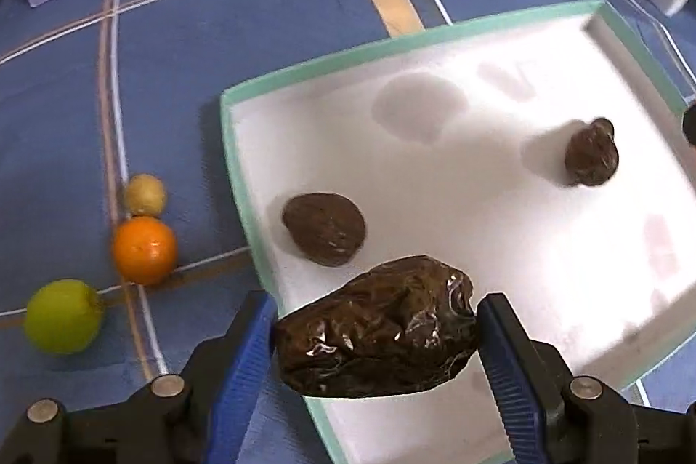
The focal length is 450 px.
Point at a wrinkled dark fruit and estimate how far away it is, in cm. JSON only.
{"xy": [398, 331], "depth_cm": 10.0}
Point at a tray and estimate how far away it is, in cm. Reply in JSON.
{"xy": [442, 131], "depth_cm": 26.5}
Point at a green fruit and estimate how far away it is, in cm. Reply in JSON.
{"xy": [63, 314], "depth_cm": 17.9}
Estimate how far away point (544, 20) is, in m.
0.292
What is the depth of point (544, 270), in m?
0.230
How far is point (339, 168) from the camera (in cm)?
25.2
